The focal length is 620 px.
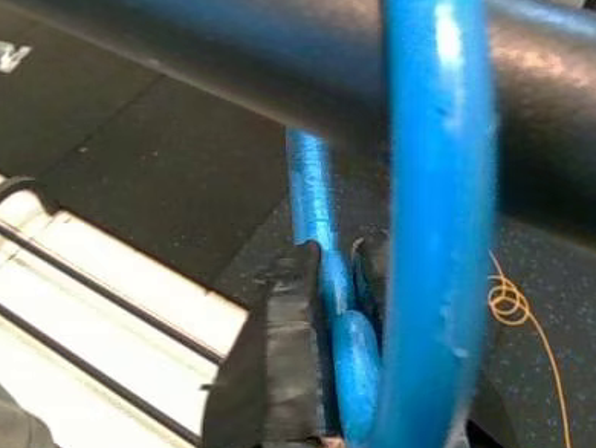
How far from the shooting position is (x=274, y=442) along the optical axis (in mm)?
65

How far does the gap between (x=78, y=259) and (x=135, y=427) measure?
0.34 metres

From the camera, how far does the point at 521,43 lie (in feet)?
0.23

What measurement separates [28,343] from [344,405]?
40.51 inches

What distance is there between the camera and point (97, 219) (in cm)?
113.6

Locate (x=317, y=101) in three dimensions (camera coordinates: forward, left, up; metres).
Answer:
(0.076, -0.002, 0.015)

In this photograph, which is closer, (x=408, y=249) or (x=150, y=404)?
(x=408, y=249)

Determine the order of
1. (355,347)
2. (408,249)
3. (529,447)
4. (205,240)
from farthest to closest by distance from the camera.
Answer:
(205,240), (529,447), (355,347), (408,249)

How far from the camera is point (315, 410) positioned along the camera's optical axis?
0.07m

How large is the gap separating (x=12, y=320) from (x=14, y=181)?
237 mm

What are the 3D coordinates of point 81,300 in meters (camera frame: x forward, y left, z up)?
(1.036, 0.363, -0.128)

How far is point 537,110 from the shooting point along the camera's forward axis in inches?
2.73

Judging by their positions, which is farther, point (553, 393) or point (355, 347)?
point (553, 393)

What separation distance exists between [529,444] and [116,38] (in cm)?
91.6

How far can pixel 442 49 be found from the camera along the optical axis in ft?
0.18

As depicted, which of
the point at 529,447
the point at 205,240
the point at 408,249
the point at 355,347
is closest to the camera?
the point at 408,249

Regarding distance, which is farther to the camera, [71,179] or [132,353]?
[71,179]

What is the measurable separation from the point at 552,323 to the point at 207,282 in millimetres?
555

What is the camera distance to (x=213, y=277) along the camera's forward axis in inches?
41.48

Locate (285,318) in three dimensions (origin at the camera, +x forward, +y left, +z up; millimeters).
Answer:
(77, 2, -12)

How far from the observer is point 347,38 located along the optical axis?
7.2 centimetres

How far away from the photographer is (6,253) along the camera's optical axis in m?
1.10
